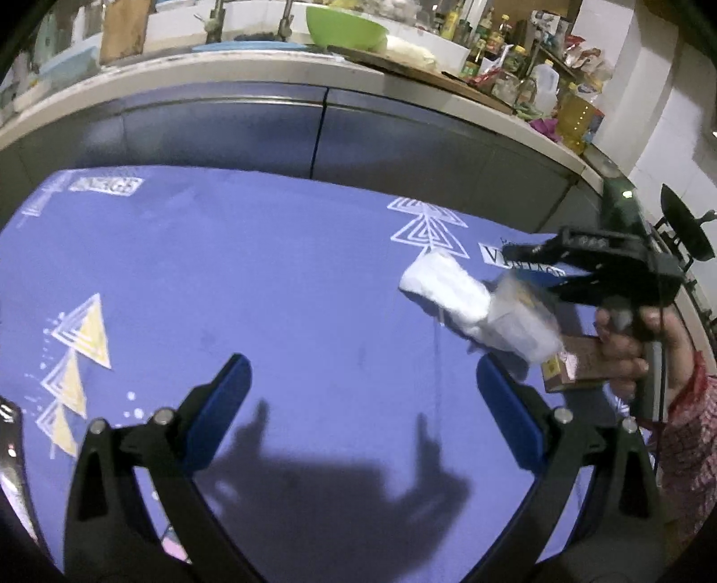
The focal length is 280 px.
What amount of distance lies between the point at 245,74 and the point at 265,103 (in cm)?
6.5

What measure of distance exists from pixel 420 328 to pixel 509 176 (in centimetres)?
57.1

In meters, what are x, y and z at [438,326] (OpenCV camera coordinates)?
(0.063, 0.035, 0.226)

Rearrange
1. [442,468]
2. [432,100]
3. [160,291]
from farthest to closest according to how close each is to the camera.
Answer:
[432,100] > [160,291] > [442,468]

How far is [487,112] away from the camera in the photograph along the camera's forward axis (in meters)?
0.430

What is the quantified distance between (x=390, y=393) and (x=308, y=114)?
430mm

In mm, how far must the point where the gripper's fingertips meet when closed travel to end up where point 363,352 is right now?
68

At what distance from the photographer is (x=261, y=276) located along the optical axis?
21.4 cm

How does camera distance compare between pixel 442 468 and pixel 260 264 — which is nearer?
pixel 442 468

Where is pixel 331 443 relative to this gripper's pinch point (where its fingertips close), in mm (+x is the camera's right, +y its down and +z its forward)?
(-19, 64, 22)

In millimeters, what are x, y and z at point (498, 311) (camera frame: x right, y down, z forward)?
(103, 20, 193)

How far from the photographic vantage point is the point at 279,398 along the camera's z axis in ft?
0.530

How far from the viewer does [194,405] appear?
0.237ft

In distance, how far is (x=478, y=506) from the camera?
0.138m

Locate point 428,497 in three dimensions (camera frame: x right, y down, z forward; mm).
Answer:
(43, 141, 139)

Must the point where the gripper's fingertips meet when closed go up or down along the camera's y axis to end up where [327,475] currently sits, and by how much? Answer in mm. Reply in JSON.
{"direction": "down", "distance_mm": 80}

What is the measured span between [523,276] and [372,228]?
0.157 metres

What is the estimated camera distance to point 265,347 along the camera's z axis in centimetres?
18.0

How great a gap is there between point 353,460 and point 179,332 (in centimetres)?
14.9

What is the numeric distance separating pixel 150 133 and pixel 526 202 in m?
0.903

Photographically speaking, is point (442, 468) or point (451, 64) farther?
point (451, 64)

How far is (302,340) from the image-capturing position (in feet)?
0.625

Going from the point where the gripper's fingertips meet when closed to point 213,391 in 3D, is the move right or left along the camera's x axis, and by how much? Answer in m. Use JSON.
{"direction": "left", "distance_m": 0.051}

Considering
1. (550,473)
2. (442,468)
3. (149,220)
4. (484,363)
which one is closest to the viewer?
(550,473)

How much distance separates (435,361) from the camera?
0.205 metres

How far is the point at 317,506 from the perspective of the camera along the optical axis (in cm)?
12.3
